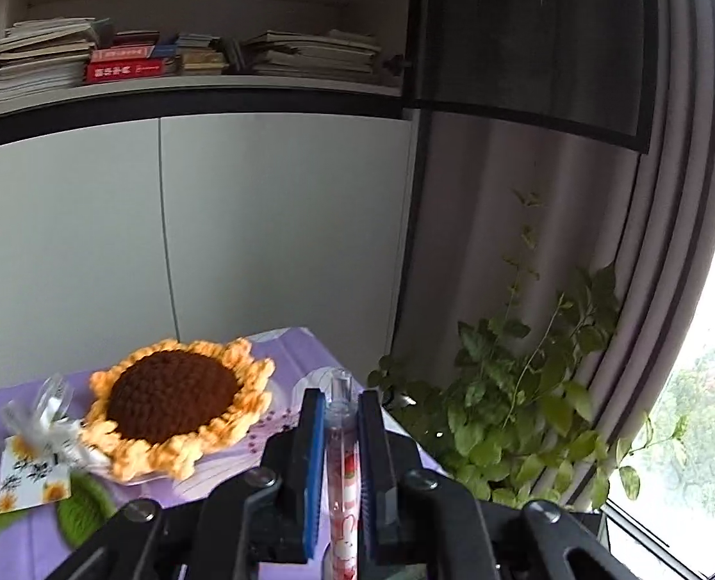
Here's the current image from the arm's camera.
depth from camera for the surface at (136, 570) Approximately 4.4 cm.
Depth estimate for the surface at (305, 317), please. Approximately 86.5 cm.
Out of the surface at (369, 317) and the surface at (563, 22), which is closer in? The surface at (563, 22).
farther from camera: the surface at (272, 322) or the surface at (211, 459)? The surface at (272, 322).
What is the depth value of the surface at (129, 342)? Approximately 64.8 cm.
